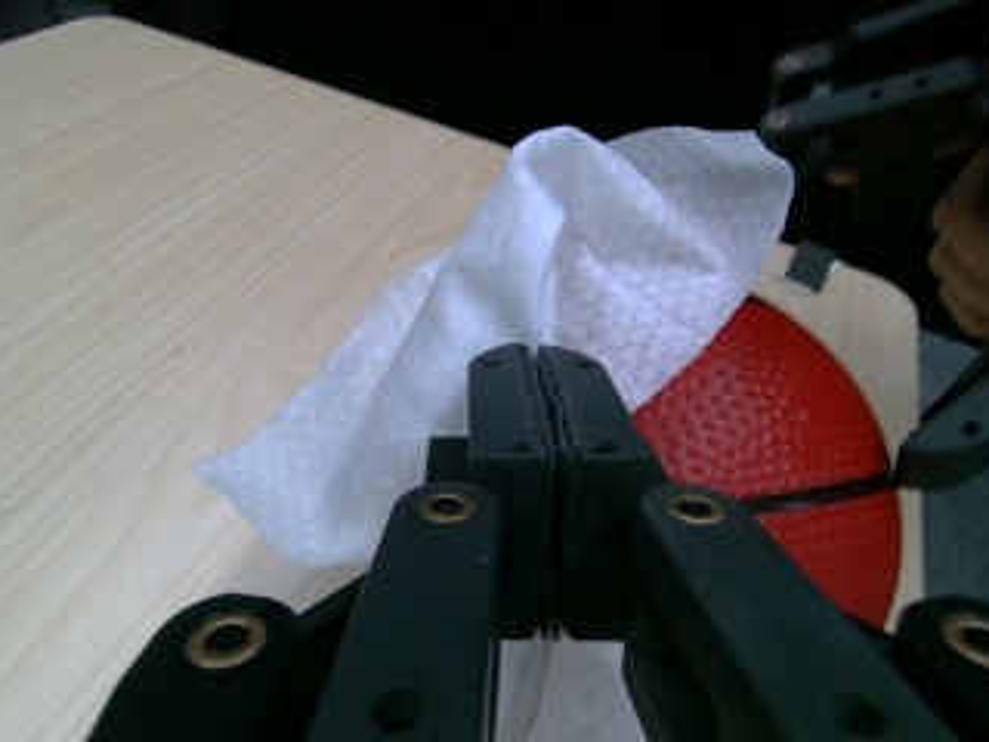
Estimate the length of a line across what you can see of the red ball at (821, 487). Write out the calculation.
Real size: about 5.9 cm
Endpoints: (692, 359), (898, 564)
Apparent size = sqrt((898 - 692)^2 + (564 - 359)^2) = 291 px
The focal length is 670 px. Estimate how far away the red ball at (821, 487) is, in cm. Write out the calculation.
Depth = focal length * real size / apparent size = 670 * 5.9 / 291 = 13.6 cm
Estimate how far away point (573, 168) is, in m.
0.12
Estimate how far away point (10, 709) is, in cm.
18.4
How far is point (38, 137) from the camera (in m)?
0.38
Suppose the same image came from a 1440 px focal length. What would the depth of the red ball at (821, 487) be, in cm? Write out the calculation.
Depth = focal length * real size / apparent size = 1440 * 5.9 / 291 = 29.2 cm
